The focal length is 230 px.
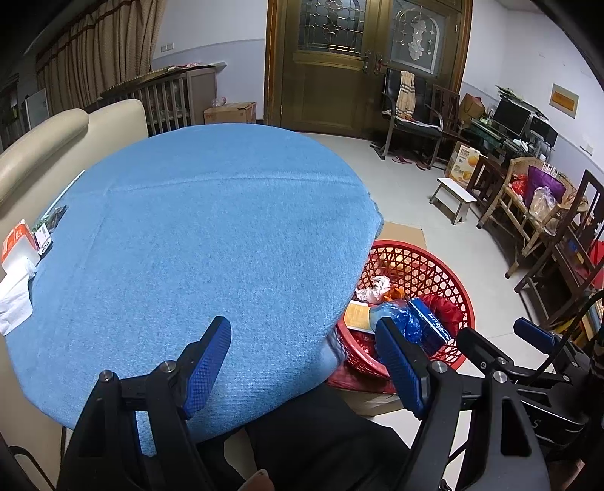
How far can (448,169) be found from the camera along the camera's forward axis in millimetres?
1917

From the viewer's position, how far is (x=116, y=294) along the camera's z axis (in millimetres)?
207

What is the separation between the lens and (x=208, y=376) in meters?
0.081

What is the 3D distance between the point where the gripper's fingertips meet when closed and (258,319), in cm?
9.0

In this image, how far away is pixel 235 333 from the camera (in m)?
0.197

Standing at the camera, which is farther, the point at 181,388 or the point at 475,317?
the point at 475,317

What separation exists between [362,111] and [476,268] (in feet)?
6.762

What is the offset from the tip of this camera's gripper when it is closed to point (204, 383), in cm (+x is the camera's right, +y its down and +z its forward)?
(-3.8, 1.4, -5.4)

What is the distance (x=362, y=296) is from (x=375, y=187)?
1.457 meters

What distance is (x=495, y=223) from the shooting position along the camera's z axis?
146.8 centimetres

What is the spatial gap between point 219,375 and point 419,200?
5.875 ft

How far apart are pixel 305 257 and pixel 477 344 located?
0.661 feet

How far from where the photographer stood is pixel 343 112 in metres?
2.211

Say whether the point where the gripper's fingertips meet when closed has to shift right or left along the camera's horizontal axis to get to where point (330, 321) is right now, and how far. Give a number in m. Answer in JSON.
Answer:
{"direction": "right", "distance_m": 0.028}

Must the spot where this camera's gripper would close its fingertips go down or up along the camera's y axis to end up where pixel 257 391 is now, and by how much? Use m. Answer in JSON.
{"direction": "down", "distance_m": 0.072}

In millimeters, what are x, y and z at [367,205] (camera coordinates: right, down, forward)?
(104, -85, 350)

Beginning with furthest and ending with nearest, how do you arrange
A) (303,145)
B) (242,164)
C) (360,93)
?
1. (360,93)
2. (303,145)
3. (242,164)

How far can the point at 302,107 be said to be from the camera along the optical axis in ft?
7.191

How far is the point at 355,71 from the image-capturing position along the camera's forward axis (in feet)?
5.963

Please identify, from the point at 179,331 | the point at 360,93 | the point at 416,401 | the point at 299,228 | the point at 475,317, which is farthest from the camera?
the point at 360,93

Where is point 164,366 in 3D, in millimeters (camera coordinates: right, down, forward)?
(-51, 40, 69)

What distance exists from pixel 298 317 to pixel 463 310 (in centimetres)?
31.7

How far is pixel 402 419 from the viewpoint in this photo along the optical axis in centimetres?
61.4

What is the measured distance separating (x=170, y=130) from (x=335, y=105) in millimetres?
1761

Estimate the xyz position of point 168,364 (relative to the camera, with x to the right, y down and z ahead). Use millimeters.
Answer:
(-50, 40, 71)

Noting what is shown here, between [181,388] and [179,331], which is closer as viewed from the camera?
[181,388]

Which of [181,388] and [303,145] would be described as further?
[303,145]
